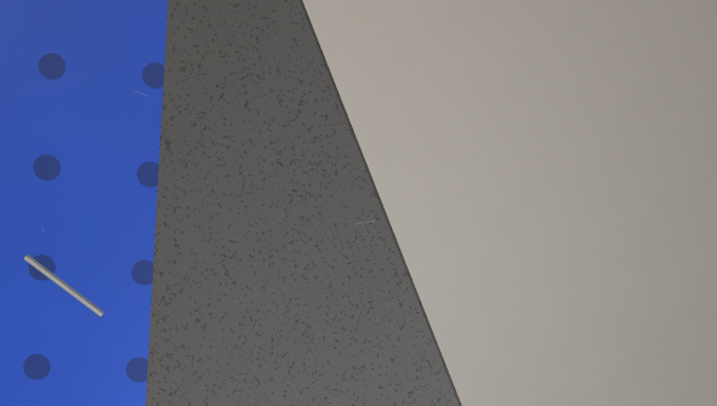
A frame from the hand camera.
[INFO] depth to point (198, 219): 0.269 metres
[INFO] point (663, 194) distance from viewpoint: 1.237 metres
[INFO] point-to-point distance point (44, 250)–point (525, 395): 1.107 metres
[INFO] point (239, 0) camera range: 0.274 metres
[INFO] point (525, 395) depth (from camera): 1.170 metres
[INFO] point (585, 38) distance to camera: 1.197 metres
[INFO] depth of point (44, 250): 0.252 metres
